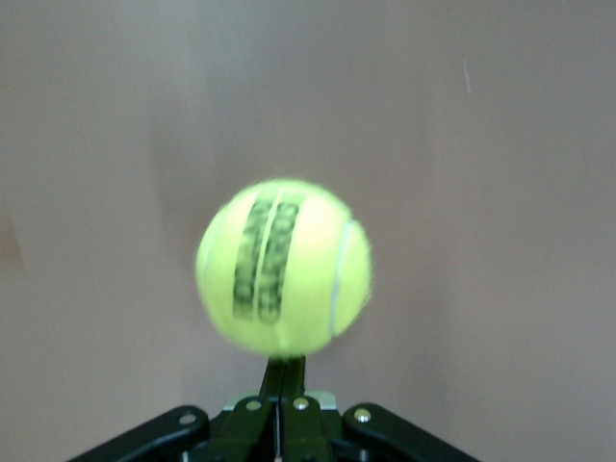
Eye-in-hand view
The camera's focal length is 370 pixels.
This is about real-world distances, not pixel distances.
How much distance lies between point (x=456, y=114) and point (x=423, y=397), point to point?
0.147 m.
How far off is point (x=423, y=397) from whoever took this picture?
0.198 m.
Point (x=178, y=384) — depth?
0.185 m.
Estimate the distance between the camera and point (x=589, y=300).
0.200 m.
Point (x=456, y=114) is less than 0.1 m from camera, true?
Nope.
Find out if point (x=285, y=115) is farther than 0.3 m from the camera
Nope.
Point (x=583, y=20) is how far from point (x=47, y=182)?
0.264 m.
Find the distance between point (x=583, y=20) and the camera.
0.180 m.
